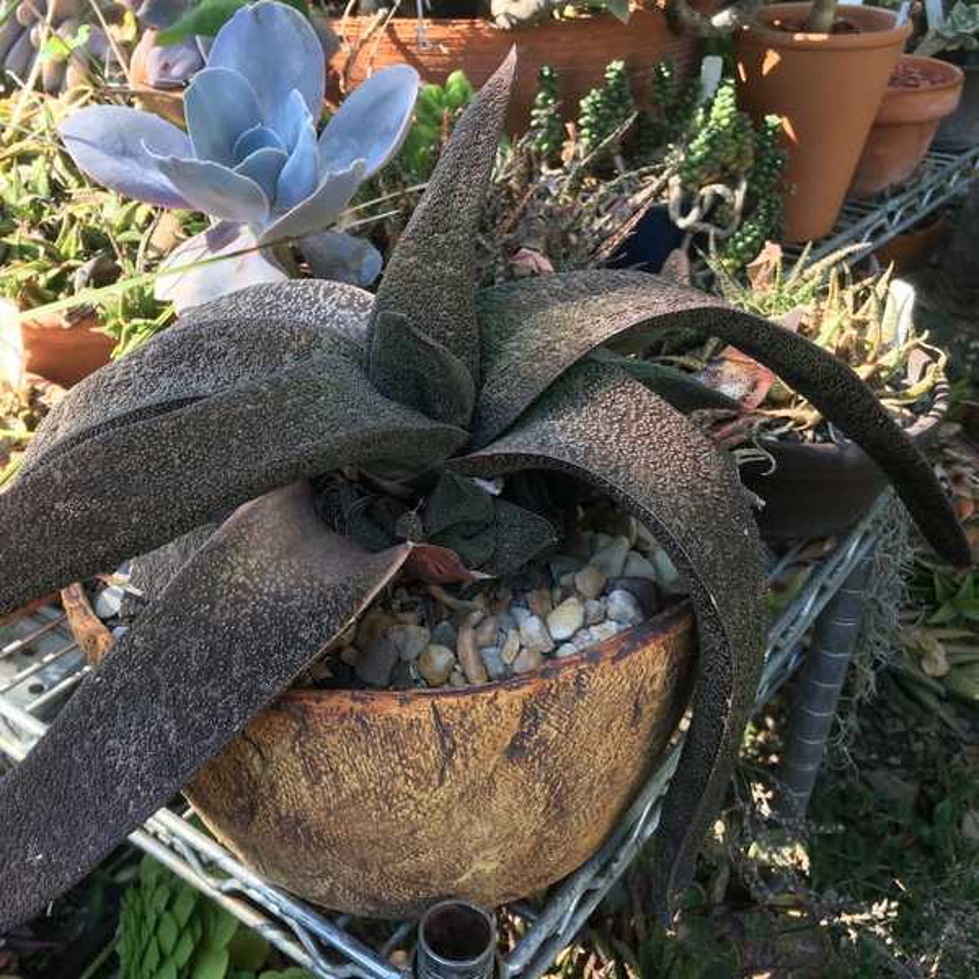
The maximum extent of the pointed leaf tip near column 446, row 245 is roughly 13 cm.
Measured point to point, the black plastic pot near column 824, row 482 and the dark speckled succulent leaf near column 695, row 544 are 27 cm apart.
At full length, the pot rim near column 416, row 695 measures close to 22 cm.
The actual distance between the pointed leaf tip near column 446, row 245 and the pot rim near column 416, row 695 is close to 16 cm.
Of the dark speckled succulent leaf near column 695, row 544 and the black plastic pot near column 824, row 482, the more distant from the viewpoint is the black plastic pot.
